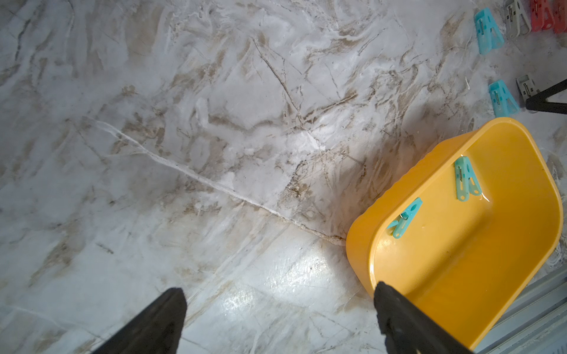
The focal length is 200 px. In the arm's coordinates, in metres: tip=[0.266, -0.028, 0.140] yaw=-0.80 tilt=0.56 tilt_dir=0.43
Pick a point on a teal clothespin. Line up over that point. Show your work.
Teal clothespin: pixel (491, 39)
Spot straight below the gripper: (256, 238)
Gap right in the image ≈ 0.332 m
Gap up in the image ≈ 0.252 m
Image right, in the arm's axes = (cos(yaw), sin(yaw)) = (cos(-0.80), sin(-0.80)) = (0.697, -0.717)
Image up, in the arm's axes = (-sin(yaw), cos(yaw)) = (0.717, 0.697)
Move = gap right × image right + gap up × image up = 0.332 × (0.697, -0.717) + 0.252 × (0.717, 0.697) = (0.412, -0.062) m
New position = tip + move = (0.266, -0.028) + (0.412, -0.062) = (0.678, -0.090) m
Distance to move = √(0.412² + (-0.062)²) = 0.417 m
Lined up to begin with (within 0.02 m)? 0.417 ≥ 0.02, so no
